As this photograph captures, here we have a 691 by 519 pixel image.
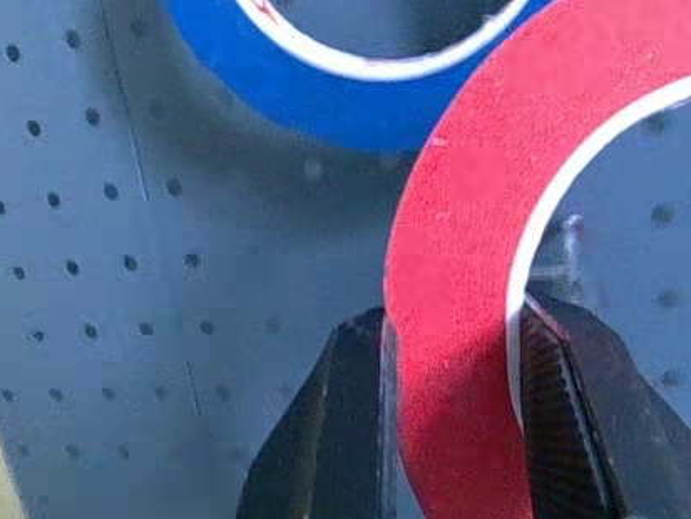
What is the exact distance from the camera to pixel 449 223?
0.096 meters

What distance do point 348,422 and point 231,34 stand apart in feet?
0.406

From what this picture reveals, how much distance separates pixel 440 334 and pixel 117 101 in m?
0.168

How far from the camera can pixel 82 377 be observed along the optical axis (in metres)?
0.268

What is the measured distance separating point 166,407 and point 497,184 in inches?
7.89

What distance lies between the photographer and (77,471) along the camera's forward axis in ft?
0.936

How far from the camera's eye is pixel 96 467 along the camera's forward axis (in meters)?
0.281

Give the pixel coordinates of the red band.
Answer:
(447,231)

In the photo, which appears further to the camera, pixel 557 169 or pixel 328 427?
pixel 557 169

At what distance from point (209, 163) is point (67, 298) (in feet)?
0.283

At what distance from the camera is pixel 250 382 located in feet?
0.794

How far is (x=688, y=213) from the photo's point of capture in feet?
0.586

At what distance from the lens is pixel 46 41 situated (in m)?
0.226

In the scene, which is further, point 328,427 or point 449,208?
point 449,208

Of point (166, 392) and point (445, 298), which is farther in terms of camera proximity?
point (166, 392)

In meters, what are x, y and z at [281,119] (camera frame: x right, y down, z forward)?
(-0.016, -0.036, 0.172)

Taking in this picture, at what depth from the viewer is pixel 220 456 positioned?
0.845 ft

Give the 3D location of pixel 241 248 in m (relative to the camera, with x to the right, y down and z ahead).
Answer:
(-0.035, -0.004, 0.226)
